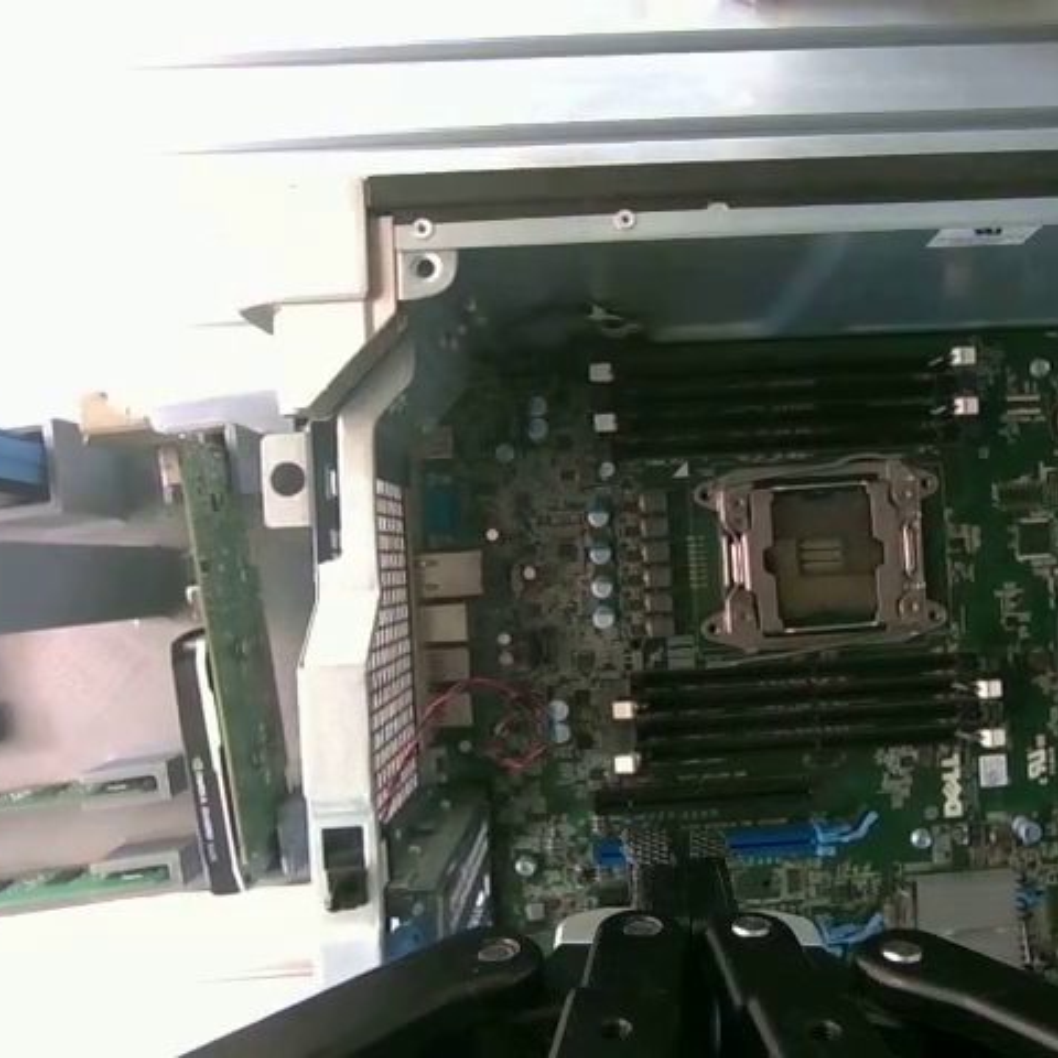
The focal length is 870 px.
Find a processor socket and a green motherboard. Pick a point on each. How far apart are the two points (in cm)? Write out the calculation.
Processor socket: at (825, 563), depth ≈ 35.9 cm
Green motherboard: at (772, 671), depth ≈ 35.9 cm
Difference across the image ≈ 5.0 cm
Depth difference = 35.9 - 35.9 = 0.0 cm
Total distance = √(difference across the image² + depth difference²) = √(5.0² + 0.0²) = 5.0 cm
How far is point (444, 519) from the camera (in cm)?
35.3
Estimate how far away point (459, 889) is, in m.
0.28
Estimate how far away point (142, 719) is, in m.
0.36
